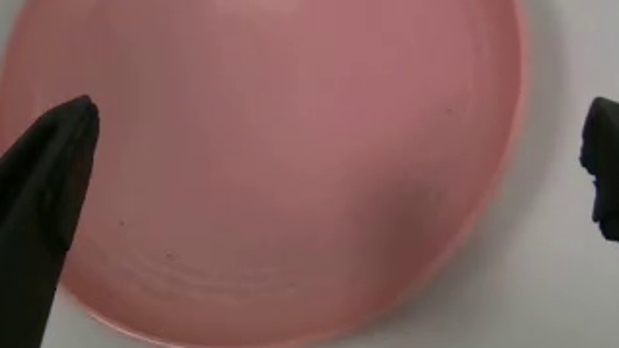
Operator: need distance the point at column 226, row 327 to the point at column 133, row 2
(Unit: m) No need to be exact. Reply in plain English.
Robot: That's roughly 0.12 m.
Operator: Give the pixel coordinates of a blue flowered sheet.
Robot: I can't see the blue flowered sheet here.
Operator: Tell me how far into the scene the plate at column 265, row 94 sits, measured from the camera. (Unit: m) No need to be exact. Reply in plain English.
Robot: Roughly 0.21 m.
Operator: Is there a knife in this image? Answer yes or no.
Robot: No.
